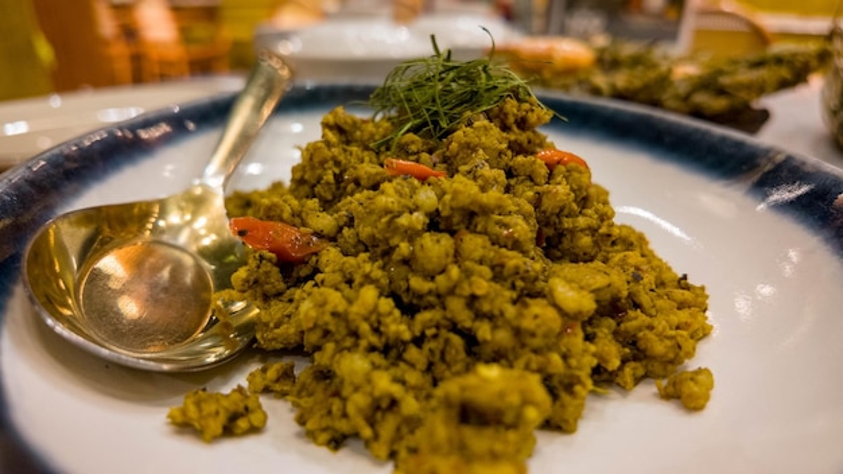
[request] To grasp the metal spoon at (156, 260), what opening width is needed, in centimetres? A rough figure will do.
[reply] Best guess: 5 centimetres.
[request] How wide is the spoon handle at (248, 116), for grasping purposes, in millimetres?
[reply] Roughly 12 millimetres.
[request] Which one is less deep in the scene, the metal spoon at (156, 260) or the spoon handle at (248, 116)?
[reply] The metal spoon, I think.
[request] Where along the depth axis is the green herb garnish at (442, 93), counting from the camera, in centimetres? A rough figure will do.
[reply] It's 23 centimetres away.
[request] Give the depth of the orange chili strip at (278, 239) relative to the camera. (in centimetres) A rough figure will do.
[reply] It's 20 centimetres away.
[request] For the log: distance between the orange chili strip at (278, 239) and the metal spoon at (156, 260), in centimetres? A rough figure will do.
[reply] It comes to 4 centimetres.
